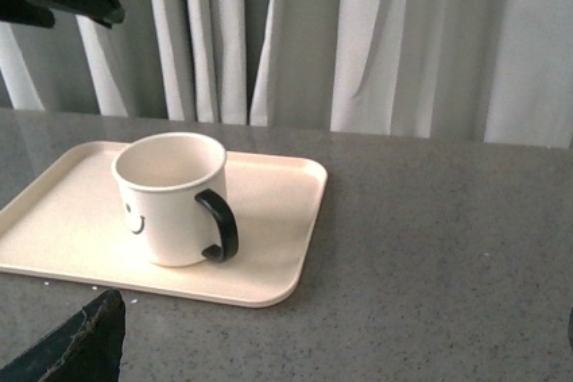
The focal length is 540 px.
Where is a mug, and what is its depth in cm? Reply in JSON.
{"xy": [170, 174], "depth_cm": 49.3}
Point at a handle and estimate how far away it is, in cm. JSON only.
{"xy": [217, 254], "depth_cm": 45.0}
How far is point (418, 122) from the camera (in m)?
0.668
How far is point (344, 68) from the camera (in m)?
0.634
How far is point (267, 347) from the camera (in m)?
0.396
